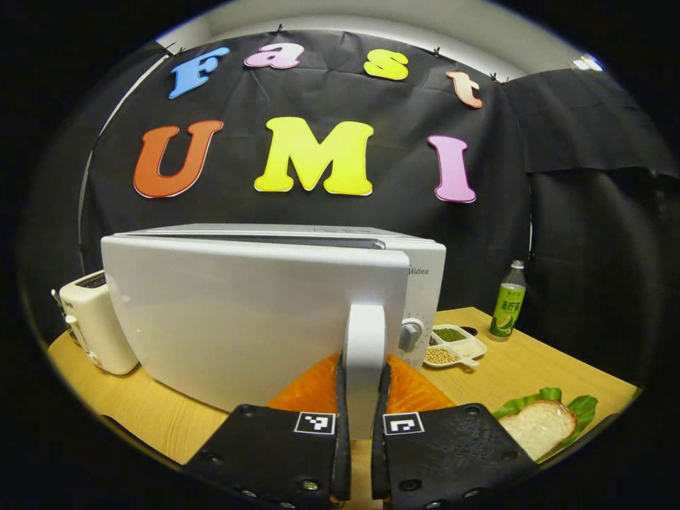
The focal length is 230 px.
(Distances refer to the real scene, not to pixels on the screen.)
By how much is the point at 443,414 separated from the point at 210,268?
14.5cm

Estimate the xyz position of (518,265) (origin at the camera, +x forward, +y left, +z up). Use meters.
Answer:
(0.336, -0.340, -0.022)

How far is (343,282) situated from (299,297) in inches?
1.06

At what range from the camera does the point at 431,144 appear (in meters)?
0.625

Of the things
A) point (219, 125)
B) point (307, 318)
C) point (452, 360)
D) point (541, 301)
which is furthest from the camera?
point (541, 301)

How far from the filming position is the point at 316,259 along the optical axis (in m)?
0.122

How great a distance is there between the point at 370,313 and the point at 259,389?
11.6cm

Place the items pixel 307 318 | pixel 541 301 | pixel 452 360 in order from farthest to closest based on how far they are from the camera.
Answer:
pixel 541 301 → pixel 452 360 → pixel 307 318

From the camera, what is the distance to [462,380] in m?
0.266

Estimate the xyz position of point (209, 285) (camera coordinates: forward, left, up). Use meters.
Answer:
(0.126, 0.084, -0.021)

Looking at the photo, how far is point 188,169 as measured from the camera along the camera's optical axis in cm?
49.1

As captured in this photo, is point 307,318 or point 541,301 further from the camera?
point 541,301

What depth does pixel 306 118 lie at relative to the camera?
0.569 m

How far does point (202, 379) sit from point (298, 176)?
58.3 cm

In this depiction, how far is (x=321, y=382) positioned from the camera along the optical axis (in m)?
0.092

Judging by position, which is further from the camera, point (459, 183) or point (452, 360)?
point (459, 183)

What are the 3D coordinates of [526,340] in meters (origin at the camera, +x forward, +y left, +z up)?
(0.335, -0.401, -0.215)

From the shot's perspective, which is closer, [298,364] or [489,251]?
[298,364]

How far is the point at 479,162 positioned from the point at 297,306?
83.9 cm

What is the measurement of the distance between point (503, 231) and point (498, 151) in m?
0.378

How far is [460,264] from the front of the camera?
0.667 m

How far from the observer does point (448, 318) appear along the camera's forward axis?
49.9cm

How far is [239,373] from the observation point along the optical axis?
136 mm
